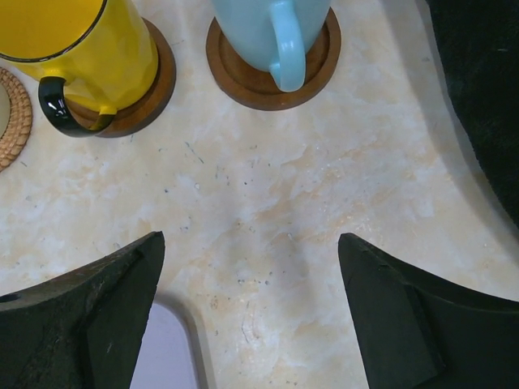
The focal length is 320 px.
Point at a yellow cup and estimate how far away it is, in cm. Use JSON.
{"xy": [89, 50], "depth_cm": 18.4}
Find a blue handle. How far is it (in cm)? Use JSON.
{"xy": [287, 69], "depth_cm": 16.1}
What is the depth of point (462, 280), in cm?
23.0
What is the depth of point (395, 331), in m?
0.090
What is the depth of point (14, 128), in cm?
27.2
